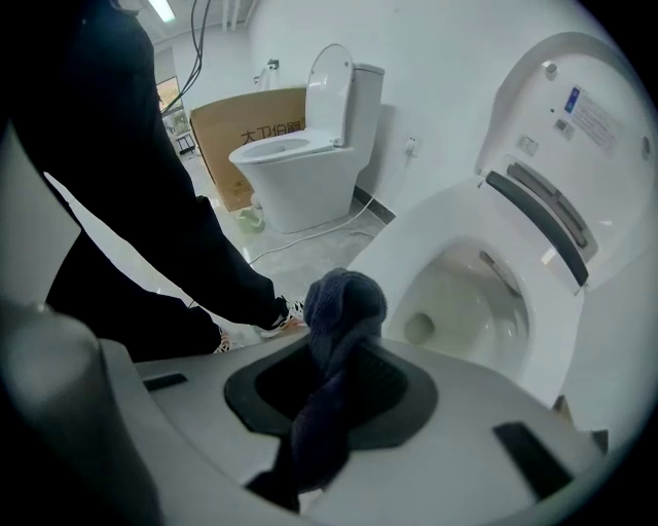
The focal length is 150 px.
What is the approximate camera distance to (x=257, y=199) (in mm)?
905

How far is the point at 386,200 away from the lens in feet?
2.693

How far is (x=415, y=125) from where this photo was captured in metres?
0.476

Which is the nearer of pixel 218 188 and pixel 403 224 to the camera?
pixel 403 224

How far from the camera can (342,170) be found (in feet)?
2.116

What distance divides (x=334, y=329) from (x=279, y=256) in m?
0.693

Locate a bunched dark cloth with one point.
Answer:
[342,303]

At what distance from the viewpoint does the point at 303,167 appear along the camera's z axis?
0.548 metres

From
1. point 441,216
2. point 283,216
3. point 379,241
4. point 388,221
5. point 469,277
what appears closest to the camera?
point 379,241

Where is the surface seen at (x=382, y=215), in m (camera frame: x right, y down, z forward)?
(0.295, -0.265, 0.884)

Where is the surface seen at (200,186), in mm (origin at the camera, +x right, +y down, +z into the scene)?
(-1281, -710, 1151)

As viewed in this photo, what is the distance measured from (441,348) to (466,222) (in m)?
0.329

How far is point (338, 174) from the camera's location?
65.4 cm

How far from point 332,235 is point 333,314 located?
29.59 inches

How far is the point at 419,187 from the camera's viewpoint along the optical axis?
0.608 metres

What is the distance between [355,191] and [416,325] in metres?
0.909

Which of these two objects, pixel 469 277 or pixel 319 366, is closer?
pixel 319 366

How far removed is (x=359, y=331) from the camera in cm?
9.4
